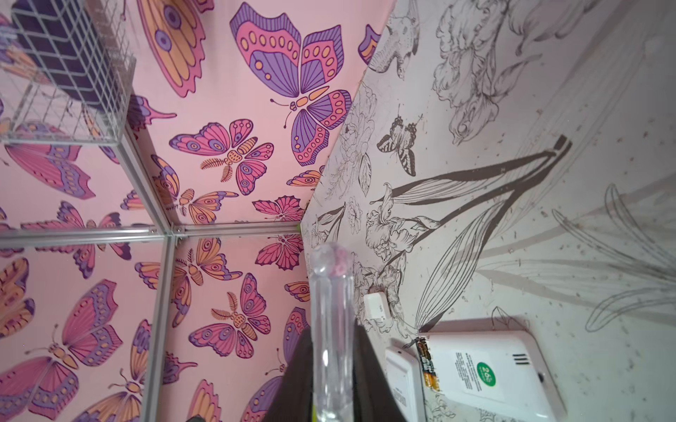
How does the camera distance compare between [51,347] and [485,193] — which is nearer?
[485,193]

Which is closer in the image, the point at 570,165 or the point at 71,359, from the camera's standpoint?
the point at 570,165

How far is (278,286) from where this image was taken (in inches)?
29.57

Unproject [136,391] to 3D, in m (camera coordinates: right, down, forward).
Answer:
(-0.445, 0.398, 0.541)

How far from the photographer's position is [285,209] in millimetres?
776

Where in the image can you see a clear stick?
[331, 310]

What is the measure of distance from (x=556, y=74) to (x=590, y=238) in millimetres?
105

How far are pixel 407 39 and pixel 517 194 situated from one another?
0.23 metres

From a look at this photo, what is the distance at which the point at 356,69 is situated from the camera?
429 mm

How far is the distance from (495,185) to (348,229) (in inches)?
11.31

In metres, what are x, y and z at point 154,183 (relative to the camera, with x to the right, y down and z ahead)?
(-0.409, -0.048, 0.548)

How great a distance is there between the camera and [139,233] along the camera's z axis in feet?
2.21

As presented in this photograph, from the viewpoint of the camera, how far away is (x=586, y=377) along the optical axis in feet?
0.49

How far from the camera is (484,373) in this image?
0.19m

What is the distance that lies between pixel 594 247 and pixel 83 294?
0.92 m

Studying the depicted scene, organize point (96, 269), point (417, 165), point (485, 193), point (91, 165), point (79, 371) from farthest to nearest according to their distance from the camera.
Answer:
1. point (96, 269)
2. point (79, 371)
3. point (91, 165)
4. point (417, 165)
5. point (485, 193)

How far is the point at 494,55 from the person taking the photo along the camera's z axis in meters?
0.20

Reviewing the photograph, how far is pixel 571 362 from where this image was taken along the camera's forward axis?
156mm
